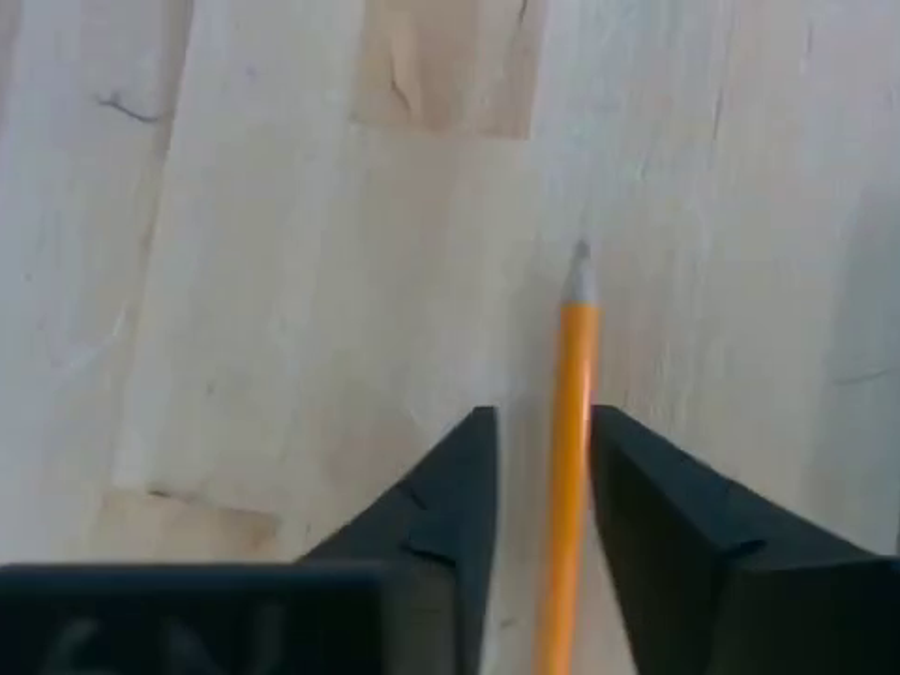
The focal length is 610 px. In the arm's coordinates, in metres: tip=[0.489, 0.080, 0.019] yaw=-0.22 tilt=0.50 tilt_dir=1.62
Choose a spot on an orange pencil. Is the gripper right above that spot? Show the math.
Orange pencil: pixel (570, 357)
Where the gripper would land: (561, 436)
Error right in the image ≈ 0.003 m
Error up in the image ≈ 0.016 m
Image right, in the arm's axes = (cos(yaw), sin(yaw)) = (cos(-0.22), sin(-0.22)) = (0.976, -0.218)
Image up, in the arm's axes = (-sin(yaw), cos(yaw)) = (0.218, 0.976)
Move = error right × image right + error up × image up = 0.003 × (0.976, -0.218) + 0.016 × (0.218, 0.976) = (0.006, 0.015) m
Goal = tip + move = (0.489, 0.080) + (0.006, 0.015) = (0.495, 0.095) m
Distance to move = √(0.006² + 0.015²) = 0.016 m
Lined up (within 0.02 m)? 0.016 < 0.02, so yes
